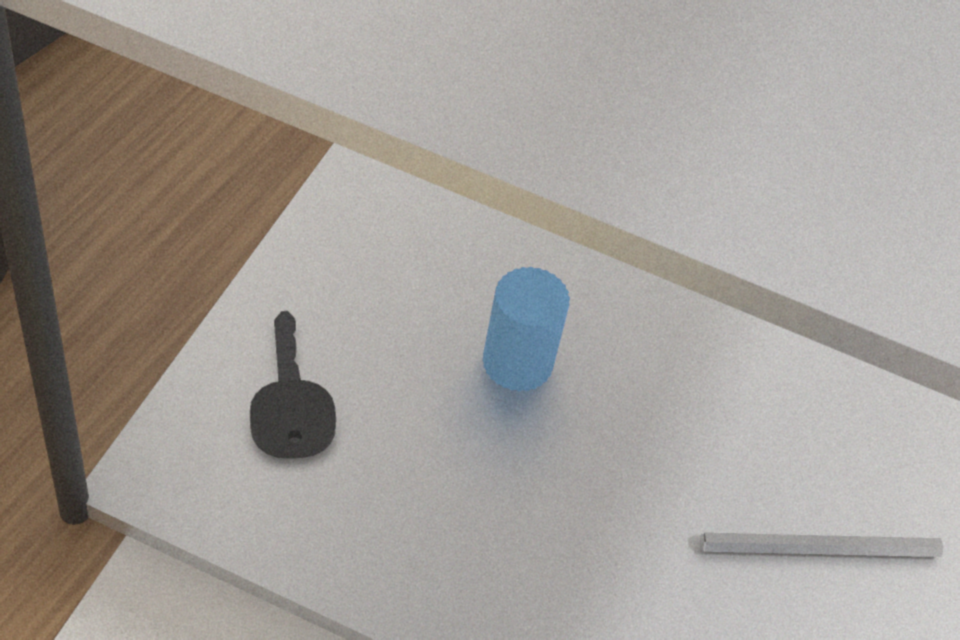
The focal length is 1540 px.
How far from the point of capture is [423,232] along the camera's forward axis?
470 mm

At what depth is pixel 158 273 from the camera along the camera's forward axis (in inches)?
18.10

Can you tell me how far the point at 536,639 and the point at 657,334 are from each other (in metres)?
0.107

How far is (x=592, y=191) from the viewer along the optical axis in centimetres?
24.6

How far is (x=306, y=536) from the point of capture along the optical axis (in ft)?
1.321

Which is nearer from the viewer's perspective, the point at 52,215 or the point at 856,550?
the point at 856,550

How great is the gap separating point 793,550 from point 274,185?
0.642 feet

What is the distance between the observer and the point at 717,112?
26.1 centimetres

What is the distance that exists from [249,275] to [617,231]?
0.749 ft

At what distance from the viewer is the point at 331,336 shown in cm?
44.3

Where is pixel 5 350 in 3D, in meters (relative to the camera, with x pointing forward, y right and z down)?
(0.437, -0.134, 0.009)

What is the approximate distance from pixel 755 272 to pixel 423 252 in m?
0.234

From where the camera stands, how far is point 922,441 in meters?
0.444

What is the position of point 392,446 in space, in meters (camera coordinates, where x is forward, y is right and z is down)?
(0.423, -0.024, 0.035)

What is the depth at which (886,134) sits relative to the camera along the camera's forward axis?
0.262 m

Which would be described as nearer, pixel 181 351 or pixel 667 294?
pixel 181 351

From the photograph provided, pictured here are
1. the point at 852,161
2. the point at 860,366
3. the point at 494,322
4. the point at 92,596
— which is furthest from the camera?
the point at 860,366
